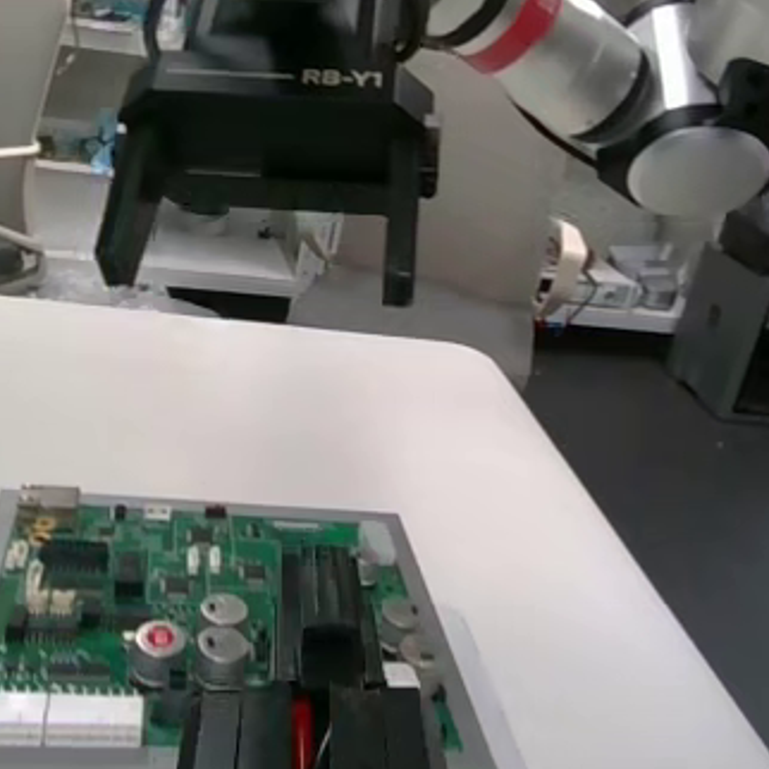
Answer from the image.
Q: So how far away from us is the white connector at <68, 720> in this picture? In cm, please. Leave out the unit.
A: 31.0
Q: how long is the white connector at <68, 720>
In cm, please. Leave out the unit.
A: 3.1
